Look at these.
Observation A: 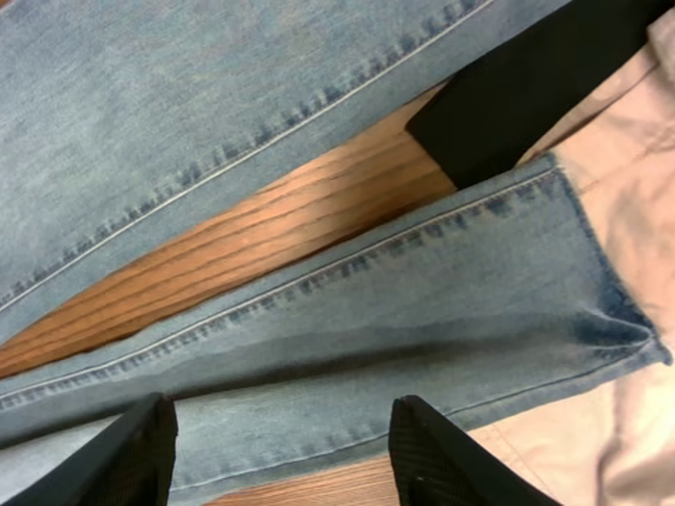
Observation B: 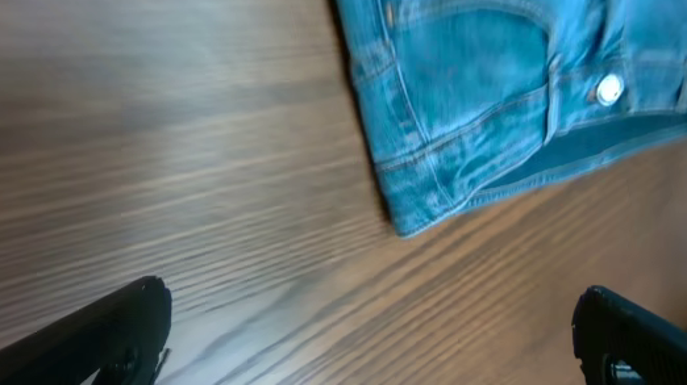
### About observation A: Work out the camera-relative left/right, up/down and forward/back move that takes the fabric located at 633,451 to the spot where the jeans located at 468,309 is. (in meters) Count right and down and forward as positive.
(-0.096, -0.084, 0.004)

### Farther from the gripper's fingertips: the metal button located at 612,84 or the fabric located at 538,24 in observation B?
metal button

